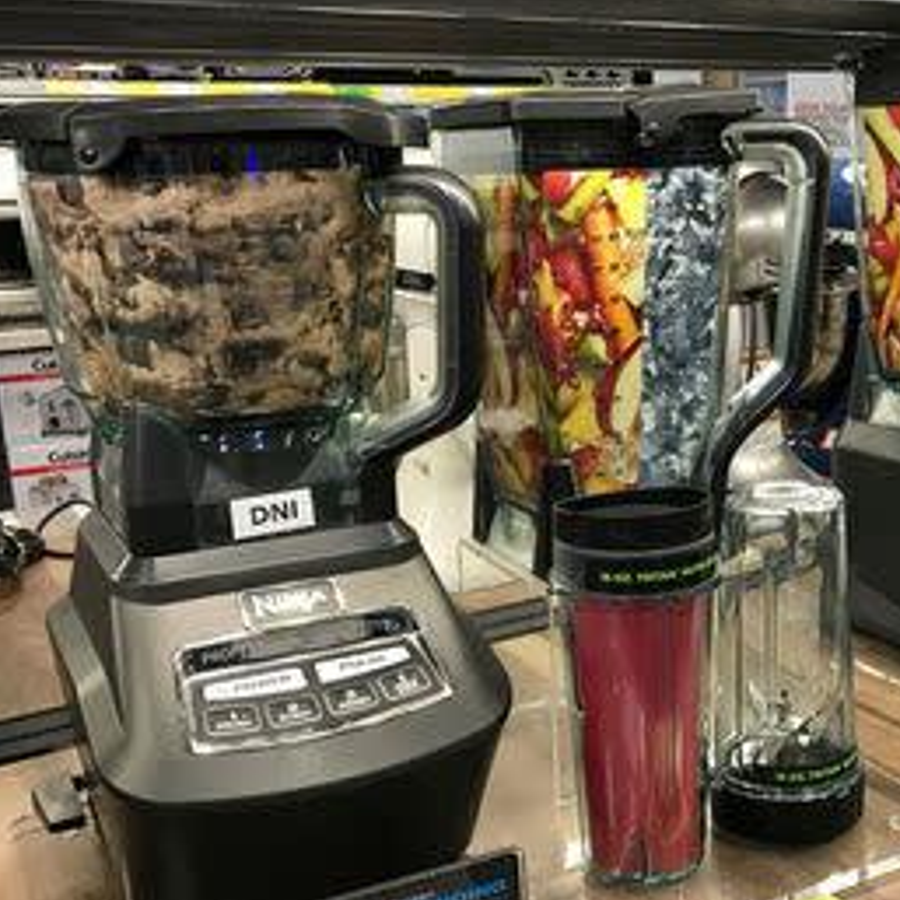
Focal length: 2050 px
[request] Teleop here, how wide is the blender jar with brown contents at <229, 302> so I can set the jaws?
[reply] 204mm
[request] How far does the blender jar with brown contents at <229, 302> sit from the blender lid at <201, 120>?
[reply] 93mm
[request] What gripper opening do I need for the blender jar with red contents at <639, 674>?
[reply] 64mm
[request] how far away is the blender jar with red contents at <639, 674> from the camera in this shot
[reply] 958mm
